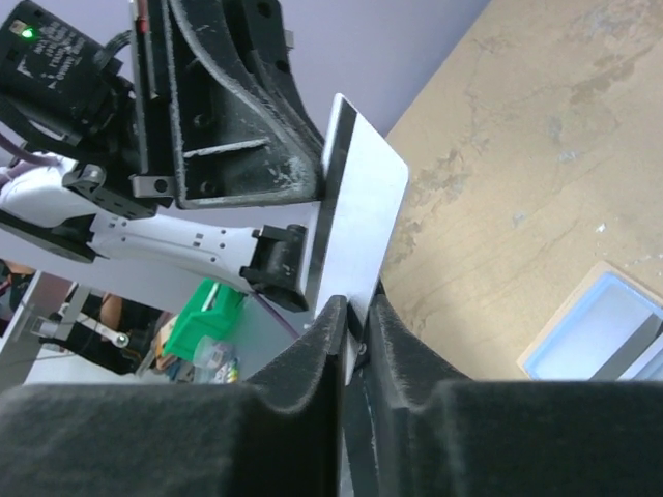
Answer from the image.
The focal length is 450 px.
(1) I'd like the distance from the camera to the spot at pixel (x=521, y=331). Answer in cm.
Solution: 35.8 cm
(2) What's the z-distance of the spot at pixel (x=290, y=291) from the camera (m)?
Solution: 0.491 m
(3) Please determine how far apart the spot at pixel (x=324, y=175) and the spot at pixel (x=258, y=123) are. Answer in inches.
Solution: 1.6 in
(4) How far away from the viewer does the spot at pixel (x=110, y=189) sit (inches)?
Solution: 12.6 in
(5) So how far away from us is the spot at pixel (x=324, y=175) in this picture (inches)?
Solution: 6.3 in
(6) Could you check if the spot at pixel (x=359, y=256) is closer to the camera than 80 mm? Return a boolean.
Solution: false
